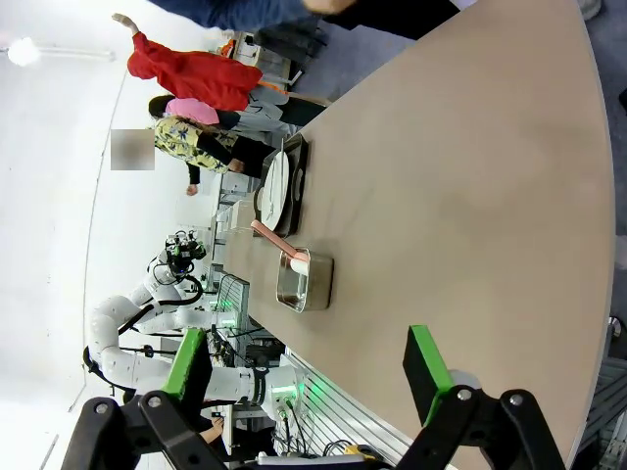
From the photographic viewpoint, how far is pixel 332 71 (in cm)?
301.5

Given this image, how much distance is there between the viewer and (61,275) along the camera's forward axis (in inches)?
146.45

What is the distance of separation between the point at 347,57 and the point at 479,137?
2.82 meters

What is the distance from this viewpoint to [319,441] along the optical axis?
0.93 meters

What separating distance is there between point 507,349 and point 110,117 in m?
4.83

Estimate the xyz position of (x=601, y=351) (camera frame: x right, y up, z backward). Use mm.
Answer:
(240, -92, -217)

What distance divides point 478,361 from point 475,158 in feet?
0.77

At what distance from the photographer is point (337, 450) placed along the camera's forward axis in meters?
0.84

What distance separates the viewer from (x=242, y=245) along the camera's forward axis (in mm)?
2308

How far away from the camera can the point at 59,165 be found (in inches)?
141.61

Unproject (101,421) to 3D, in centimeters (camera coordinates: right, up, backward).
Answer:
(-6.4, -5.5, -8.4)

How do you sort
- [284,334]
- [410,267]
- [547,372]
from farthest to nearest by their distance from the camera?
[284,334] → [410,267] → [547,372]

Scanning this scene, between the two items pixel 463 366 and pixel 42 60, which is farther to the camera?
pixel 42 60

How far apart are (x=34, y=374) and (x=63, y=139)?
3191 millimetres

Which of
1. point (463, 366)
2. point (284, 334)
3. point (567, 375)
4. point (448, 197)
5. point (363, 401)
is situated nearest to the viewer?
point (567, 375)

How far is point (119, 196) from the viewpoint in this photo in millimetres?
4021

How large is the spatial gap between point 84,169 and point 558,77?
4764 mm

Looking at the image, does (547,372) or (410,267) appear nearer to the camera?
(547,372)

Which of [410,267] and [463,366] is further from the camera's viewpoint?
[410,267]

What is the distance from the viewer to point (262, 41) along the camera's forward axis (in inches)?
134.29

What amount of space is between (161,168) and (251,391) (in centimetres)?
392.1

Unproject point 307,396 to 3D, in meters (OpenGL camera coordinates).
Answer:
(-0.023, -0.492, -1.054)

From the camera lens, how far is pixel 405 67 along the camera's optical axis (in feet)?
1.77
